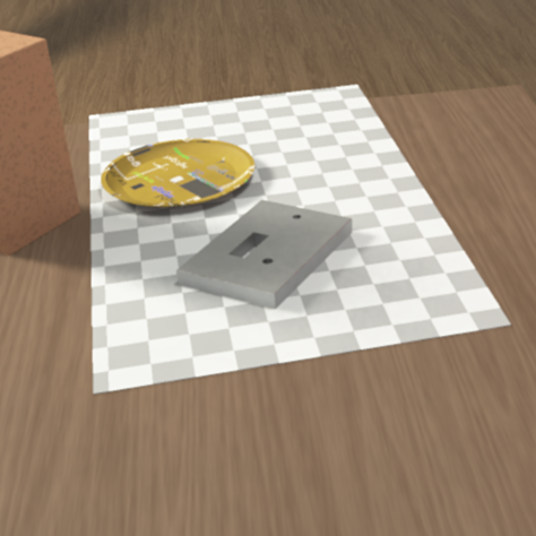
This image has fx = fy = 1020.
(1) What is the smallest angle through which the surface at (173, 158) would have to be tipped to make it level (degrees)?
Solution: 2 degrees
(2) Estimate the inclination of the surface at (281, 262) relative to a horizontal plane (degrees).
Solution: 0 degrees
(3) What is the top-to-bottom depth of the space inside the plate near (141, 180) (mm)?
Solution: 8 millimeters
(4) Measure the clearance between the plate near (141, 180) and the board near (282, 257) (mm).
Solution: 35 millimeters
